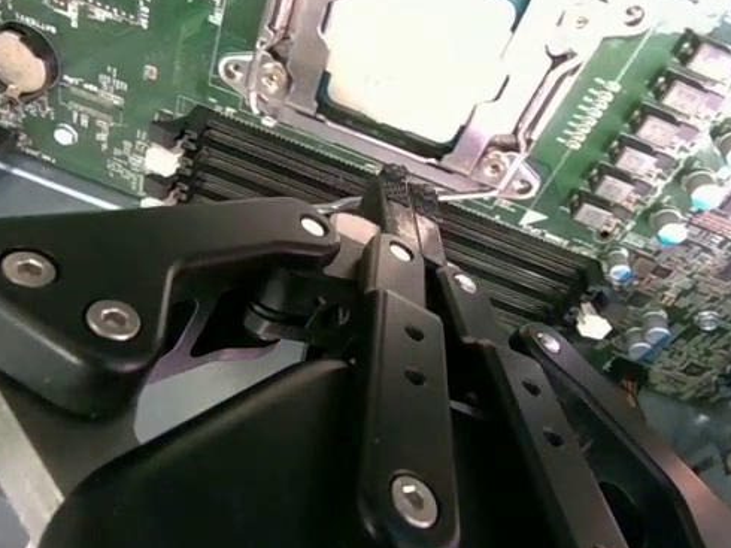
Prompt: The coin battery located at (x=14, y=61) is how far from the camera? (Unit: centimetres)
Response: 17.6

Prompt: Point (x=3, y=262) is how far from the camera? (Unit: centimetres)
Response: 7.0

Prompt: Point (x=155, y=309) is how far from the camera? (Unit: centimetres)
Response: 7.5

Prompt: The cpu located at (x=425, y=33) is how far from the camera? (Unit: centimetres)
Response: 14.9

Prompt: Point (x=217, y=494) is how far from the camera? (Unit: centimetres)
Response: 6.2

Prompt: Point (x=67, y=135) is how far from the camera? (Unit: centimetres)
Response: 19.6

